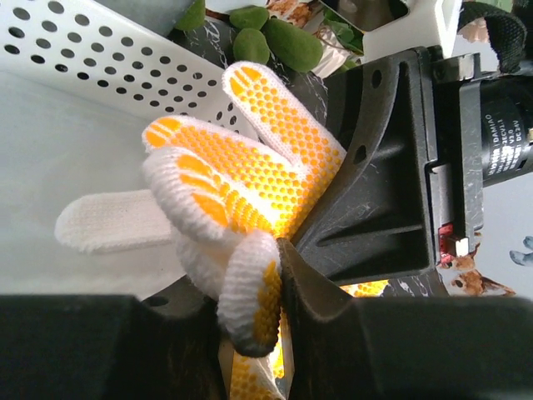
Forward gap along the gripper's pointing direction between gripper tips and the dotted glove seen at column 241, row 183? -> I'd say 0.6in.
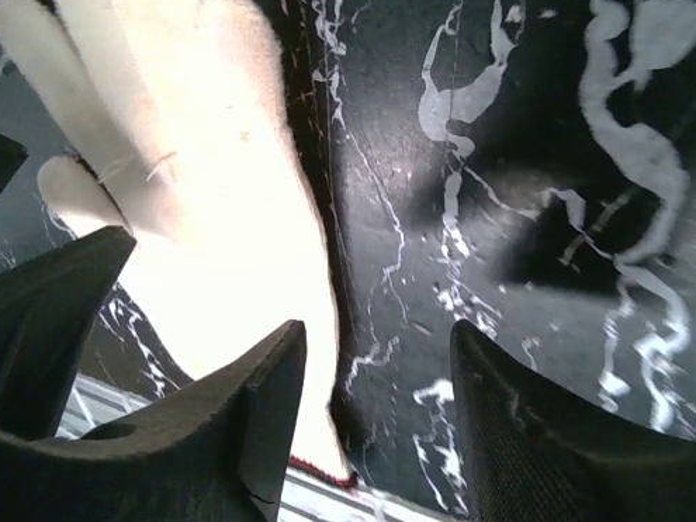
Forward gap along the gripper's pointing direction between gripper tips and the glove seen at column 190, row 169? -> I'd say 2.3in.
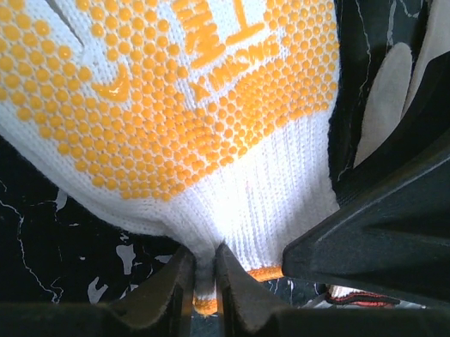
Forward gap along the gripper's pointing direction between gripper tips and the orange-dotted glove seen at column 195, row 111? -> I'd say 0.8in.
